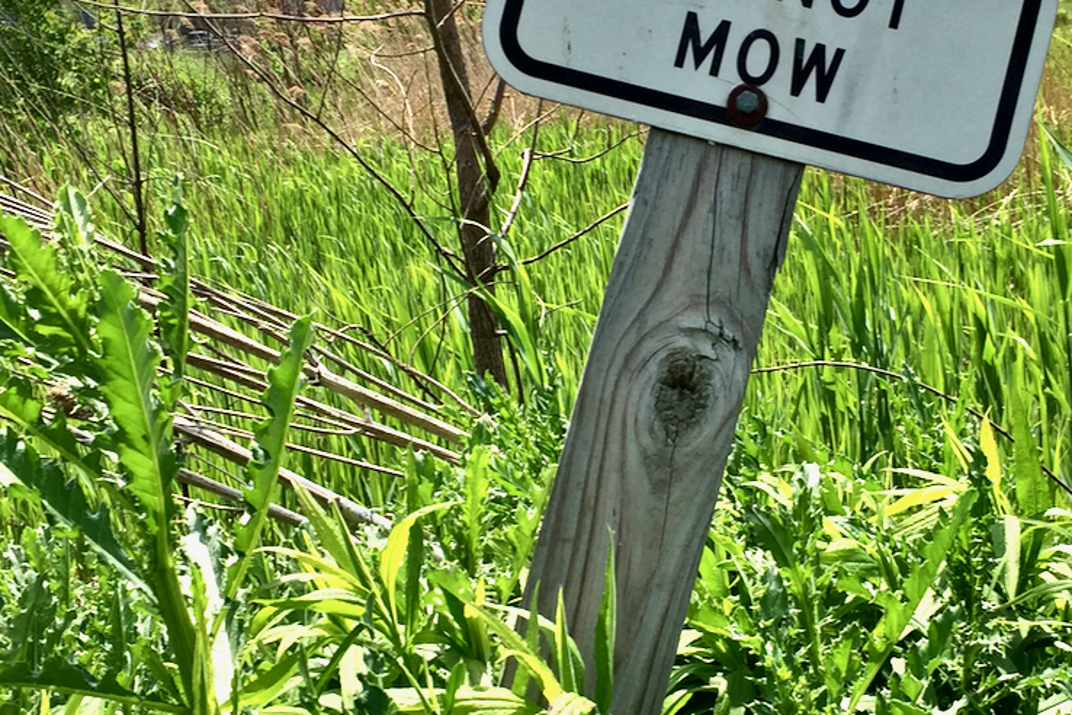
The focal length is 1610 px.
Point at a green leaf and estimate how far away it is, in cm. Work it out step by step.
Pixel: (270, 446)
Edges: (233, 593), (299, 320)
Span in the image = sqrt((299 - 233)^2 + (593 - 320)^2) = 281 px
Actual span: about 14.5 cm
Depth = focal length * actual span / span in the image = 1610 * 14.5 / 281 = 83.1 cm
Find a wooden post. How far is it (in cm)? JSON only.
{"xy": [677, 340], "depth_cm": 86.8}
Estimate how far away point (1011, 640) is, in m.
0.964
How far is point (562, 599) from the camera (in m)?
0.882
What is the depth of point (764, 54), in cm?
84.0
